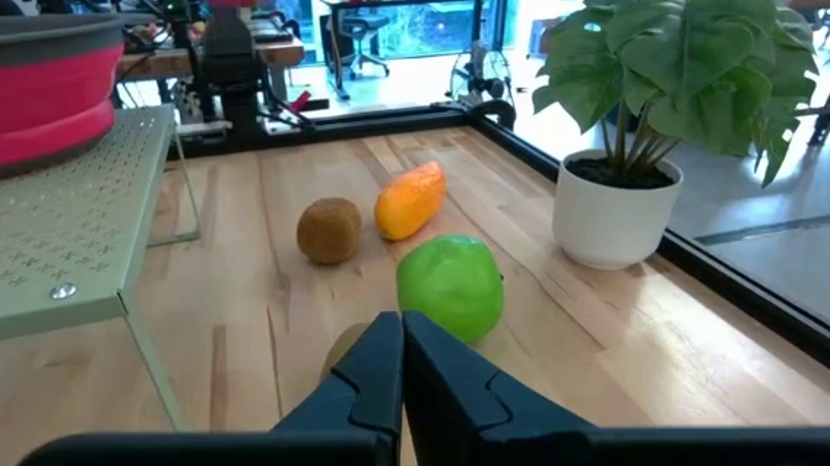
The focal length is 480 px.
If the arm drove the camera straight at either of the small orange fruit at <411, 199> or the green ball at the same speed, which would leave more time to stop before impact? The small orange fruit
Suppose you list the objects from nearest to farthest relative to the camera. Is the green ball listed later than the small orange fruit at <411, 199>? No
